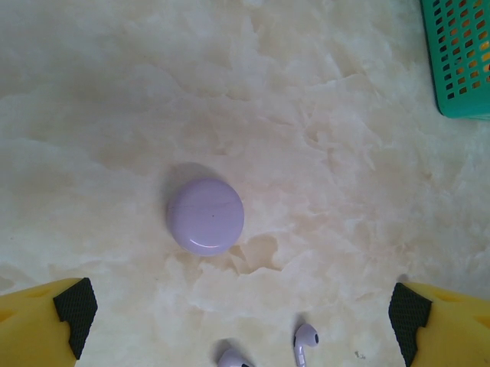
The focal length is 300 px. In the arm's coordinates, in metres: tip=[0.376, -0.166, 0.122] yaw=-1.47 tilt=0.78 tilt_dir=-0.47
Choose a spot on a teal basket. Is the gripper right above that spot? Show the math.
Teal basket: pixel (456, 23)
Spot straight below the gripper: (160, 266)
Offset right in the image ≈ 0.275 m
Offset up in the image ≈ 0.238 m
Image right, in the arm's axes = (cos(yaw), sin(yaw)) = (cos(-1.47), sin(-1.47)) = (0.101, -0.995)
Image up, in the arm's axes = (-sin(yaw), cos(yaw)) = (0.995, 0.101)
Move = offset right · image right + offset up · image up = 0.275 · (0.101, -0.995) + 0.238 · (0.995, 0.101) = (0.265, -0.250) m
New position = tip + move = (0.376, -0.166) + (0.265, -0.250) = (0.641, -0.416) m
Length of the move = √(0.265² + (-0.250)²) = 0.364 m
Lined up (within 0.02 m)? 0.364 ≥ 0.02, so no
